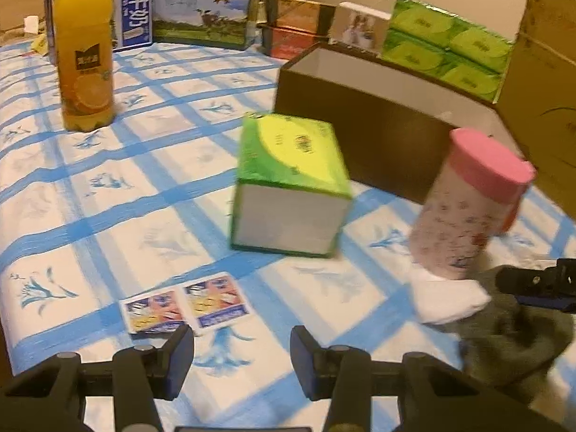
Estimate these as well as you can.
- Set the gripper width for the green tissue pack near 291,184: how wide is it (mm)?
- 96 mm.
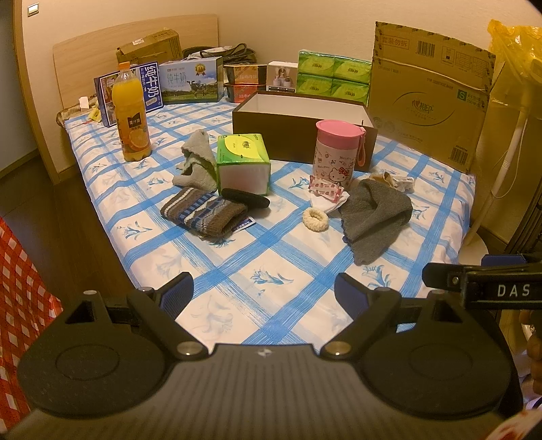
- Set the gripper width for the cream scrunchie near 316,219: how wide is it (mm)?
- 51 mm.
